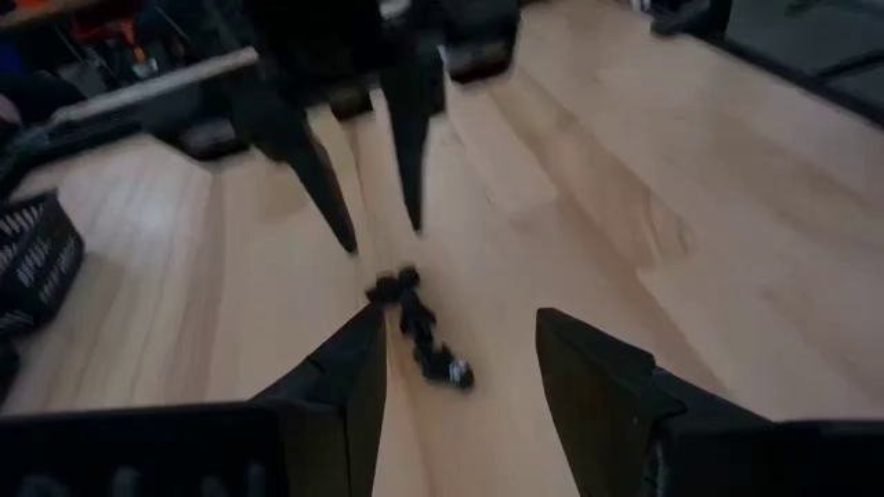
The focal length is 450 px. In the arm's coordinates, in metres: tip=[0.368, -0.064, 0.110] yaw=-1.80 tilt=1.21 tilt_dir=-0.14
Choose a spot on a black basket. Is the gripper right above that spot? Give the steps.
Black basket: pixel (42, 240)
Going straight down, the gripper lands at: (533, 496)
Gap right in the image ≈ -0.337 m
Gap up in the image ≈ 0.186 m
Image right, in the arm's axes = (cos(yaw), sin(yaw)) = (cos(-1.80), sin(-1.80)) = (-0.227, -0.974)
Image up, in the arm's axes = (-sin(yaw), cos(yaw)) = (0.974, -0.227)
Move = gap right × image right + gap up × image up = -0.337 × (-0.227, -0.974) + 0.186 × (0.974, -0.227) = (0.258, 0.286) m
New position = tip + move = (0.368, -0.064) + (0.258, 0.286) = (0.626, 0.222) m
Length of the move = √(0.258² + 0.286²) = 0.385 m
Lined up (within 0.02 m)? 0.385 ≥ 0.02, so no
